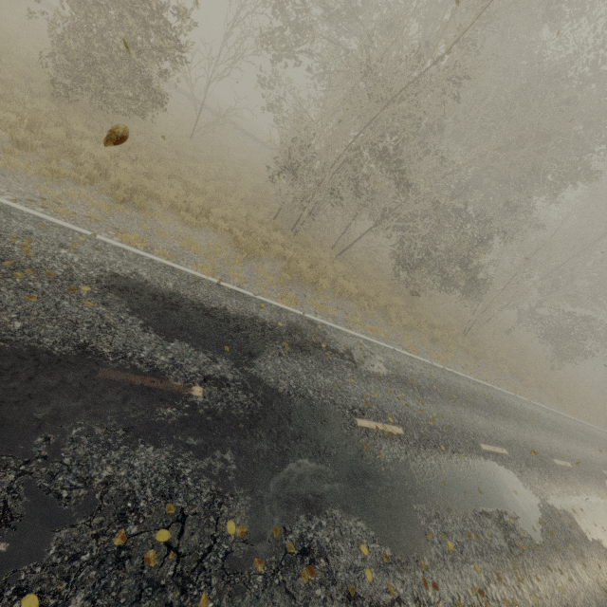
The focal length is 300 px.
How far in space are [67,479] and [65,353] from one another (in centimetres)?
173

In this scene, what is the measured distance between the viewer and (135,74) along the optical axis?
1069 centimetres

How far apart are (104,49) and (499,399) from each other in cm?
2037

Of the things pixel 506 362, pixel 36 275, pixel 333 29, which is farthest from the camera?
pixel 506 362

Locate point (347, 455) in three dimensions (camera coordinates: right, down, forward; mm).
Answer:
(838, 2894, 5770)

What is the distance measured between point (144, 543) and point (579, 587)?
31.2ft

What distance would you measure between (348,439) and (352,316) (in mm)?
5889

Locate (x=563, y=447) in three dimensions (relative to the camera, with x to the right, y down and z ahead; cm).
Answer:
(1128, 622, 1315)

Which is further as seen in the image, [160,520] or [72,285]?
[72,285]

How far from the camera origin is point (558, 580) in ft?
21.6

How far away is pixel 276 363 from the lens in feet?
21.7

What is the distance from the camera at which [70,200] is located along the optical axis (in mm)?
7324

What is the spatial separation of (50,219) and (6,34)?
13363mm

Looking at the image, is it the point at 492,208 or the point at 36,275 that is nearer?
the point at 36,275

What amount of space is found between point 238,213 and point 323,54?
760 centimetres

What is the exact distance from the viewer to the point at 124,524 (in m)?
3.27

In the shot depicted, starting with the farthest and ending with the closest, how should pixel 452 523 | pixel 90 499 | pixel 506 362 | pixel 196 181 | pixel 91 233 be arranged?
1. pixel 506 362
2. pixel 196 181
3. pixel 91 233
4. pixel 452 523
5. pixel 90 499

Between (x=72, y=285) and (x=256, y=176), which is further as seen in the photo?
(x=256, y=176)

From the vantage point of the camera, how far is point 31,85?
10.7m

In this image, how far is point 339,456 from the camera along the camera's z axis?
5.63 m

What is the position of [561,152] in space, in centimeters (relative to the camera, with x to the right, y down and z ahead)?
(1144, -672, 1348)

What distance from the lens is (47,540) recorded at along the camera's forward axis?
2.88 m
